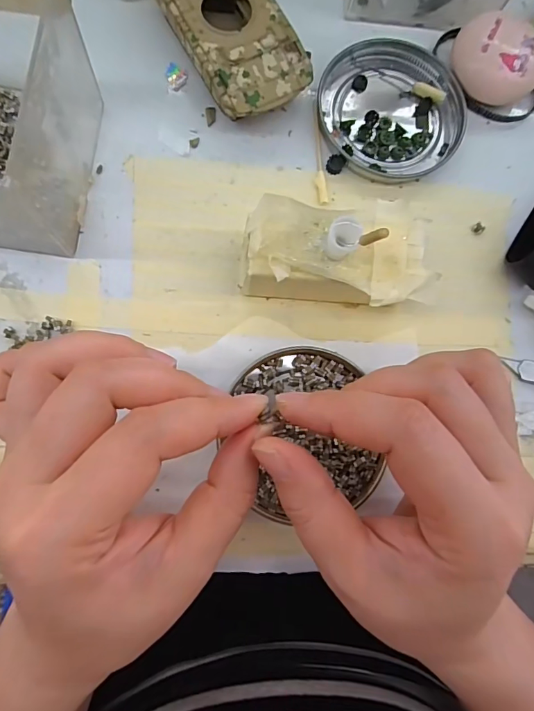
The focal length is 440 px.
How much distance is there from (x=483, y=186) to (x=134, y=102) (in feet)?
0.630

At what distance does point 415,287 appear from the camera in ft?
0.641

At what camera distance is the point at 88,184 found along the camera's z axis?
0.727 ft

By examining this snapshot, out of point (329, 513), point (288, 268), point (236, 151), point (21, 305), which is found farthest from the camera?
point (236, 151)

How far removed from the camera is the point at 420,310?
0.227 metres

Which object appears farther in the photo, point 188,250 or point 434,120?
point 434,120

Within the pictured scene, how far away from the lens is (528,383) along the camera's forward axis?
228 mm

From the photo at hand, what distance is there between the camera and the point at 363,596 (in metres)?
0.146

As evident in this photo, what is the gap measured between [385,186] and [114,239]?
144 millimetres

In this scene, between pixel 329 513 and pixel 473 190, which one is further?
pixel 473 190

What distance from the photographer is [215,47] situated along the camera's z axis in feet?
0.703

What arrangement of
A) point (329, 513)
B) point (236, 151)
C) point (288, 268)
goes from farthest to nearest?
point (236, 151)
point (288, 268)
point (329, 513)

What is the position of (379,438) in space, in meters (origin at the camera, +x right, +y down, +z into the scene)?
(0.033, 0.024, 0.131)

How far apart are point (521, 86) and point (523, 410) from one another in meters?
0.172

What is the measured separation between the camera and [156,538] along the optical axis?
14.8 centimetres

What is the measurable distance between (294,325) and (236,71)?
0.126 meters

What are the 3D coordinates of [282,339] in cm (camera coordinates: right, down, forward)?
(0.8, -0.8, 21.9)

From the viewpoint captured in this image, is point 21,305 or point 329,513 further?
point 21,305

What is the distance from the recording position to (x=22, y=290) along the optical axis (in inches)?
8.41

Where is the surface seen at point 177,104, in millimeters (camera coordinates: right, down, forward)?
(-47, -133, 235)

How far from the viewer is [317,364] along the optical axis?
213mm

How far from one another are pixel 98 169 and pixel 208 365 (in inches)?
4.51

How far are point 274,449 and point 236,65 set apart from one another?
187mm
